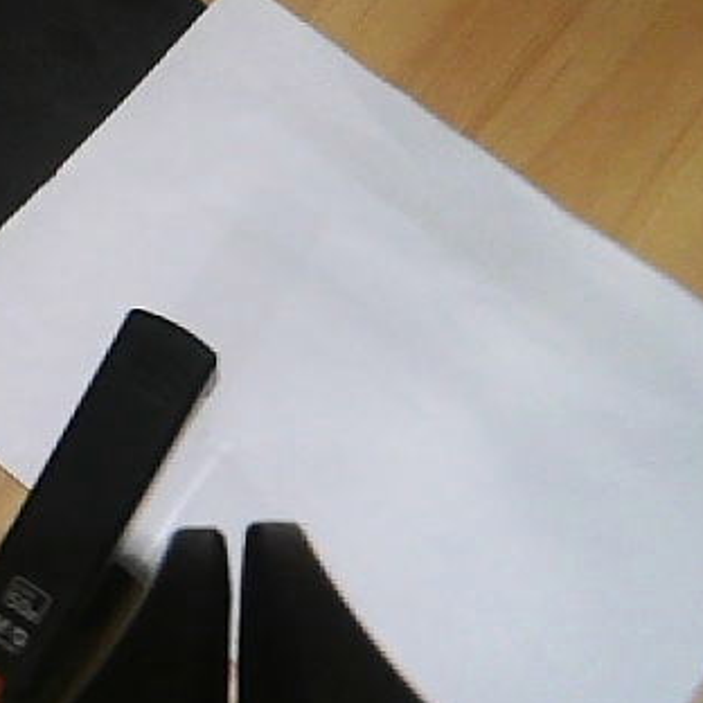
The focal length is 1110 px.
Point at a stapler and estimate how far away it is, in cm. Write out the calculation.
Position in the image: (75, 530)
Edges: (25, 499), (116, 550)
Apparent span = √((116 − 25)² + (550 − 499)²) = 104 px
True span ≈ 3.2 cm
Distance from the camera = focal length × true span ÷ apparent span = 1110 × 3.2 ÷ 104 = 34.2 cm
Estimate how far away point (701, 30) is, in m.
0.46
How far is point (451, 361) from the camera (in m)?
0.42
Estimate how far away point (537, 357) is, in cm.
42.1
